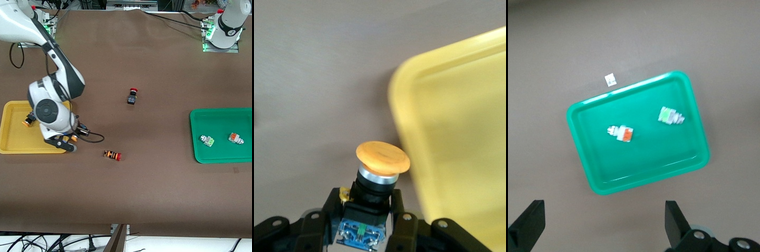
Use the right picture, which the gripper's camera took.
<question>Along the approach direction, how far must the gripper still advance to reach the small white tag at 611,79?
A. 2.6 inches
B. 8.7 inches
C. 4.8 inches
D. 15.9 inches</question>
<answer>D</answer>
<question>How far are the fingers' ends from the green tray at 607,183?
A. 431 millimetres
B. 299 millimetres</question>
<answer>A</answer>
